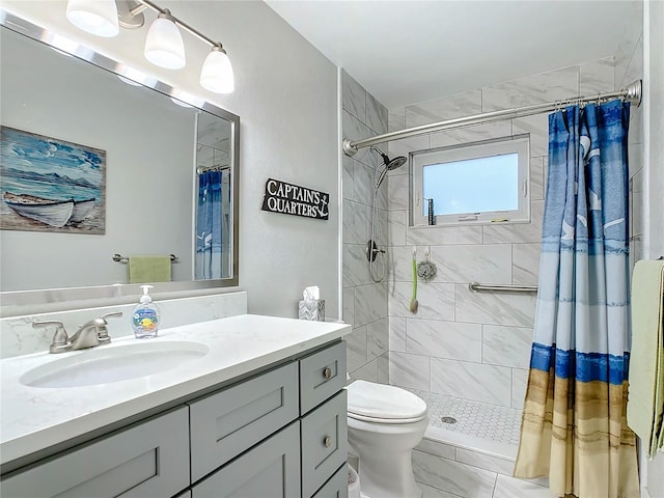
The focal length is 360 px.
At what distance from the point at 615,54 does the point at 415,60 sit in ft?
3.92

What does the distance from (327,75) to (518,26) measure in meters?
1.08

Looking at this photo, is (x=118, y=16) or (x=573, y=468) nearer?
(x=118, y=16)

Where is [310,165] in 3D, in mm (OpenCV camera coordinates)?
(-122, -477, 2049)

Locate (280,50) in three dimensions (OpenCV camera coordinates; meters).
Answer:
(-0.26, -1.02, 1.83)

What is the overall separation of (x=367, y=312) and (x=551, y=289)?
121 centimetres

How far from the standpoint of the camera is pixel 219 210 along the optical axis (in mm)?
1477

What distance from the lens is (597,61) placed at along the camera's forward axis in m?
2.25

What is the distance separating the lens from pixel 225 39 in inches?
59.6

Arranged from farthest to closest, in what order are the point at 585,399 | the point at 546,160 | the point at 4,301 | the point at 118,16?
the point at 546,160, the point at 585,399, the point at 118,16, the point at 4,301

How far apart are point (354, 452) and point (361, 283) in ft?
3.46

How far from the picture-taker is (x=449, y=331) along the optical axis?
269 centimetres

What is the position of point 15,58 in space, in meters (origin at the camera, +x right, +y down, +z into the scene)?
(-0.81, -0.49, 0.92)

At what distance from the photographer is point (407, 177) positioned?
2904mm

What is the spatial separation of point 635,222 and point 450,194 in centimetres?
118

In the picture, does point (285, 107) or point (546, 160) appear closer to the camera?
point (285, 107)

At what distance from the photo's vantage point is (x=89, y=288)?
3.45 ft

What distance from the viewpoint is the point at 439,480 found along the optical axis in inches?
78.2

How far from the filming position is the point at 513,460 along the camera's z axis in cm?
186

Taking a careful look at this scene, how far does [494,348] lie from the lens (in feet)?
8.32

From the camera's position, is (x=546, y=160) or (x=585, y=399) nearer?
(x=585, y=399)

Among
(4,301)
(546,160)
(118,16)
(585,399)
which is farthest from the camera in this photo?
(546,160)

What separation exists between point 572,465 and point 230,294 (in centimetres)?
180
